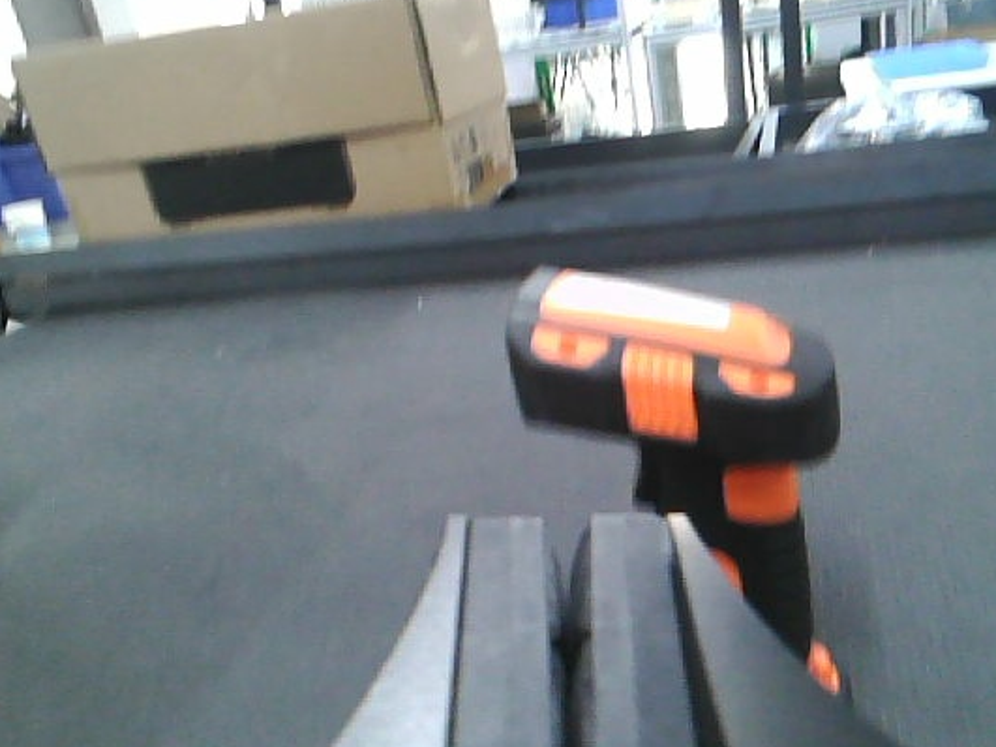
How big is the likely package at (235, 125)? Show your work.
Physical size ≈ 53.1 cm
Endpoints: (43, 150), (503, 91)
Apparent size = √((503 − 43)² + (150 − 91)²) = 464 px
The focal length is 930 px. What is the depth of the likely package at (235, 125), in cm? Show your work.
Distance = focal length × physical size / apparent size = 930 × 53.1 / 464 = 106.4 cm
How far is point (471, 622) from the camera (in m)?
0.10
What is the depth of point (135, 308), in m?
1.10
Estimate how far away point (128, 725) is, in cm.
42.8
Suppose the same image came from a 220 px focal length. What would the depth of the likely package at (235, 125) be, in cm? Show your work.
Distance = focal length × physical size / apparent size = 220 × 53.1 / 464 = 25.2 cm
